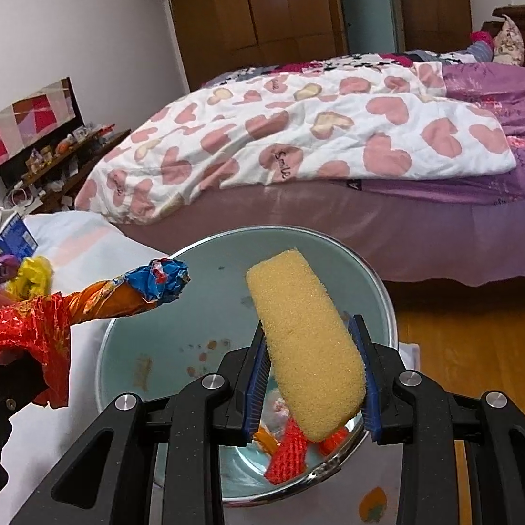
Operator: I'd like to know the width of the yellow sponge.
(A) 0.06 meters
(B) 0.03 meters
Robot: (B) 0.03 meters
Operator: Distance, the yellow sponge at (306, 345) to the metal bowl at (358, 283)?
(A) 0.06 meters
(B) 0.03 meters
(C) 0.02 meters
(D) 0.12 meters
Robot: (D) 0.12 meters
